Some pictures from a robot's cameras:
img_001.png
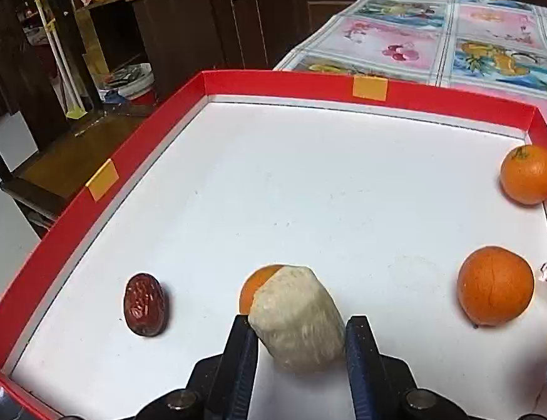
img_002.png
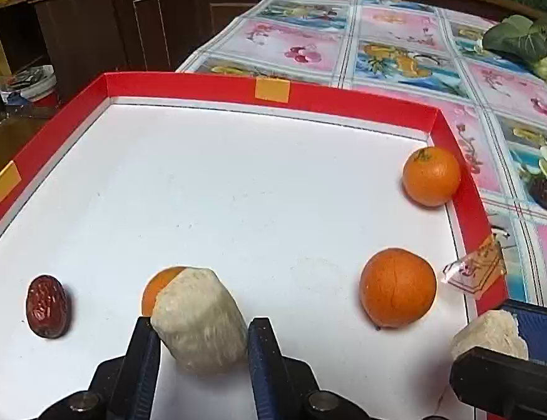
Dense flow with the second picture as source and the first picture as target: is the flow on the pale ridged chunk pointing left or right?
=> right
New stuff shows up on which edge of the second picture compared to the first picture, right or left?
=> right
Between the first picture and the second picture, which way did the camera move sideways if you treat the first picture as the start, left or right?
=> right
